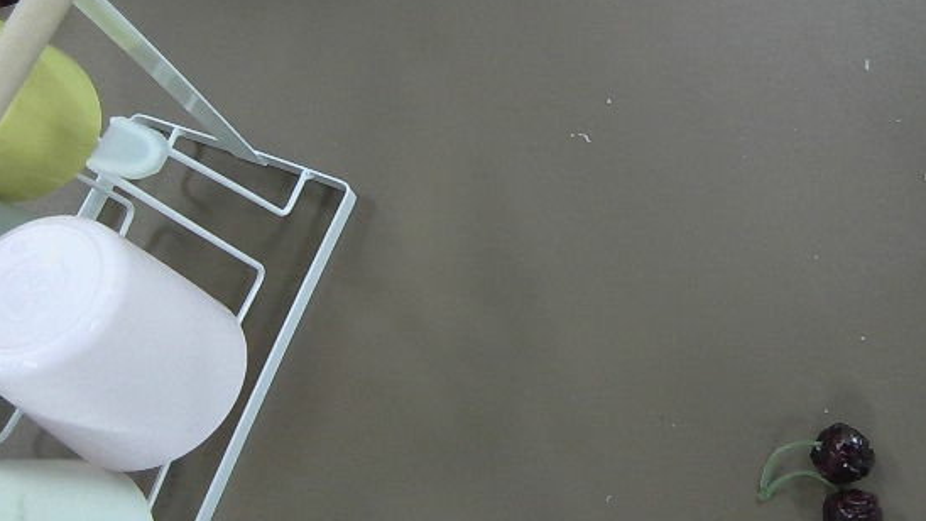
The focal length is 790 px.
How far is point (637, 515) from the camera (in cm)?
36.6
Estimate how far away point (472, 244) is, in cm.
41.0
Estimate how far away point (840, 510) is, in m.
0.34
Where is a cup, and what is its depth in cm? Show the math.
Location: (119, 354)
Edge pixels: (44, 429), (156, 260)
Span in the image = √((156 - 44)² + (429 - 260)²) = 203 px
Real span ≈ 6.5 cm
Distance from the camera = focal length × real span / span in the image = 790 × 6.5 / 203 = 25.3 cm
